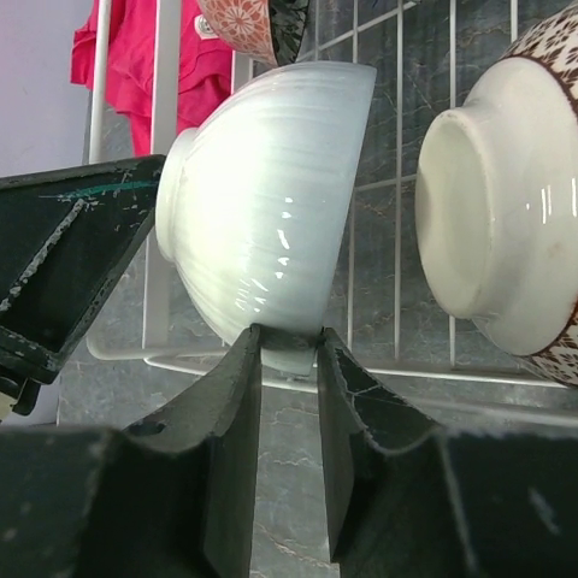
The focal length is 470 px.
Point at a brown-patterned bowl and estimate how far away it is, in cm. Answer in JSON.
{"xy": [549, 216], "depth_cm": 9.4}
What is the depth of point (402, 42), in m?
0.270
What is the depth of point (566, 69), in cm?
9.4
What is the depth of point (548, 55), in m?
0.099
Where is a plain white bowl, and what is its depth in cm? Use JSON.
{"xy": [257, 183], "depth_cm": 13.3}
